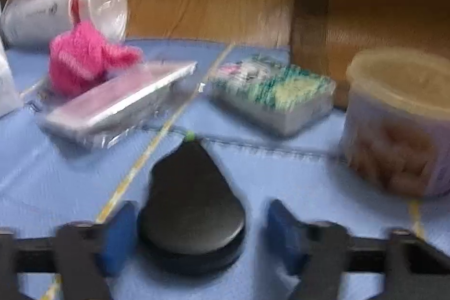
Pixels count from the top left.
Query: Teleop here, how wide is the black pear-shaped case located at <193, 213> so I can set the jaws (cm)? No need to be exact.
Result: 5 cm.
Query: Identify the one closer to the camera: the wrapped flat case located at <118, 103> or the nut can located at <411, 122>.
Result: The nut can.
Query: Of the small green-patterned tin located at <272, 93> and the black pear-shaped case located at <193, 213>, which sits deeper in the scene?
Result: The small green-patterned tin.
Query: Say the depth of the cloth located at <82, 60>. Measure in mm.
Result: 272 mm.
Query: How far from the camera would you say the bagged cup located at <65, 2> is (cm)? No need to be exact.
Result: 37 cm.
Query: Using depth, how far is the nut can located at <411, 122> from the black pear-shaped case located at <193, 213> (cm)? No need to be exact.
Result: 11 cm.
